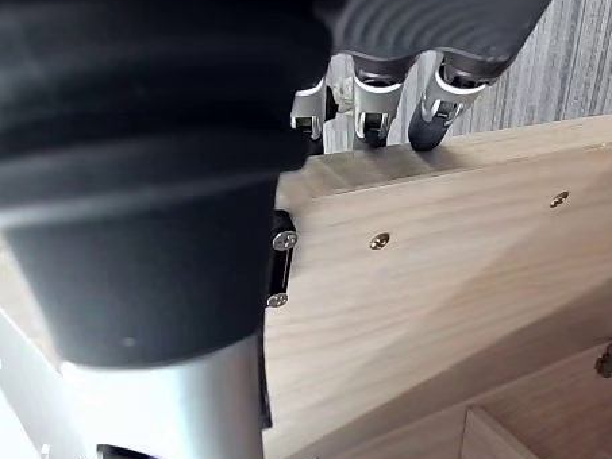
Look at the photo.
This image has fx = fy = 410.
**Determine the additional camera distance of point (546,43) over point (100,425).**
77.0 centimeters

